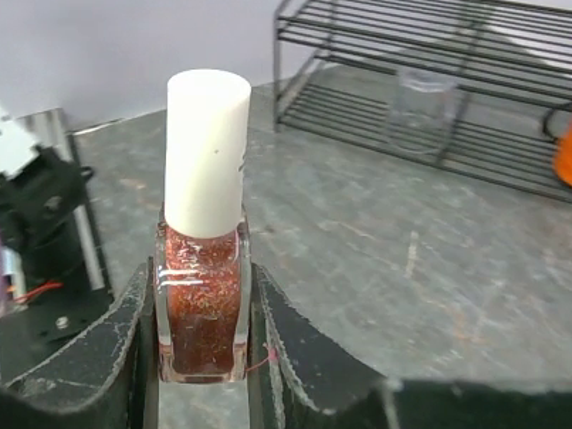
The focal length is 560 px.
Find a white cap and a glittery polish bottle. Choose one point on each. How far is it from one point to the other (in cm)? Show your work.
White cap: at (206, 100), depth ~ 9.7 cm
Glittery polish bottle: at (203, 274), depth ~ 11.1 cm
Gap across the image ~ 3.2 cm
Depth gap = 11.1 - 9.7 = 1.4 cm
Straight-line distance = sqrt(gap across the image**2 + depth gap**2) = sqrt(3.2**2 + 1.4**2) = 3.5 cm
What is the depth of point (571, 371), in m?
0.480
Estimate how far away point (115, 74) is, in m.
0.828
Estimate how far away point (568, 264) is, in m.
0.561
